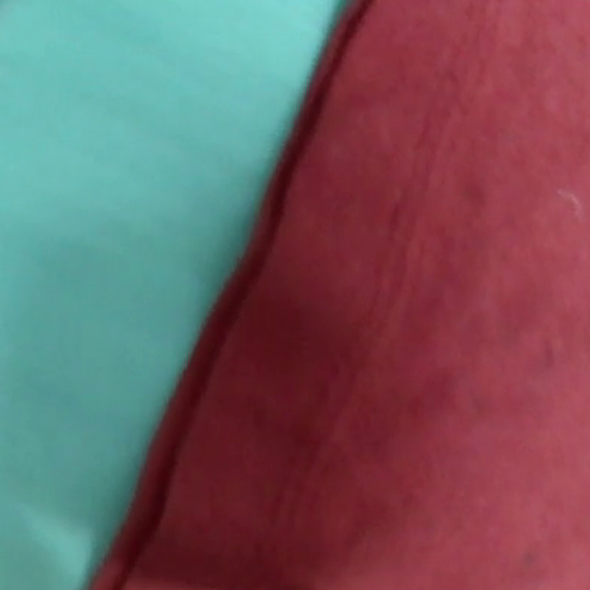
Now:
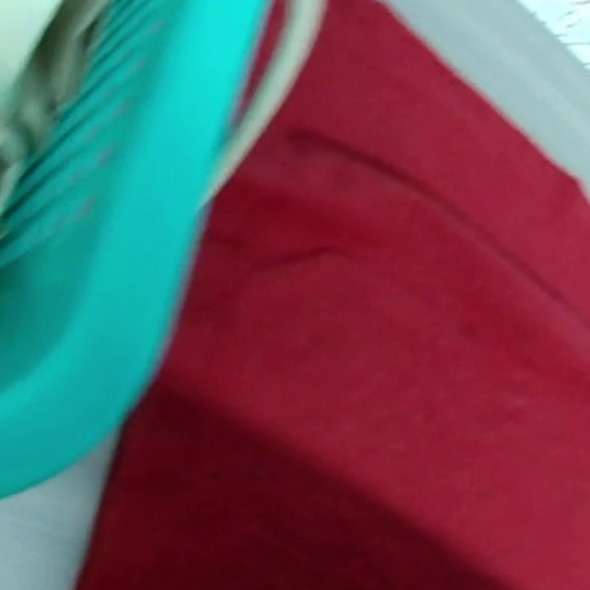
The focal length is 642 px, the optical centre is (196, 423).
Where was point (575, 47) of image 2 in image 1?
out of view
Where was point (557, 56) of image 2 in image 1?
out of view
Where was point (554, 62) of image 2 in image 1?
out of view
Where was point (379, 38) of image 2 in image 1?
out of view
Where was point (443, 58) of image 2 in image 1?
out of view
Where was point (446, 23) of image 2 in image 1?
out of view
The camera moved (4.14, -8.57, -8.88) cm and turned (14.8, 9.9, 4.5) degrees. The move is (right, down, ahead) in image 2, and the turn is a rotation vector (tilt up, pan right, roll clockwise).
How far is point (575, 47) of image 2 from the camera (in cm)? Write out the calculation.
Match in image 1: out of view, so can't triangulate
Depth: about 29.7 cm
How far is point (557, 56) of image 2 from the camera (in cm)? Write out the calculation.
Match in image 1: out of view, so can't triangulate
Depth: about 30.8 cm
